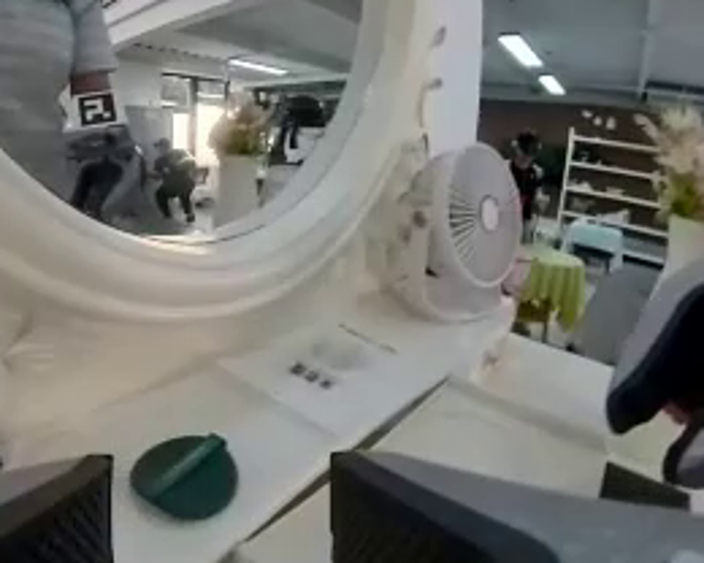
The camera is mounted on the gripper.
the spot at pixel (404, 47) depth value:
40.1 cm
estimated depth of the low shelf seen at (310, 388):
29.3 cm
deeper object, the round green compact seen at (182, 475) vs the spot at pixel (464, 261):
The spot at pixel (464, 261)
